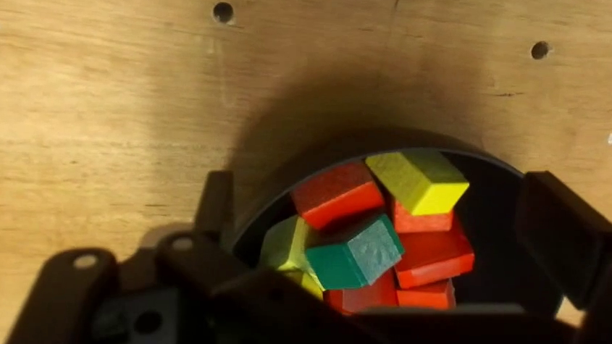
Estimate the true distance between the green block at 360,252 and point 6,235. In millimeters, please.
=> 190 mm
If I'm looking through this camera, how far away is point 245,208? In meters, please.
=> 0.271 m
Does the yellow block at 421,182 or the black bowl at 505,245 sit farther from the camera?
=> the black bowl
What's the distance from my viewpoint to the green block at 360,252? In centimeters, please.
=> 25.1 cm
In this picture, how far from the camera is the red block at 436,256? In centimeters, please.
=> 27.7 cm
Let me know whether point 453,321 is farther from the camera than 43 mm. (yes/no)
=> yes
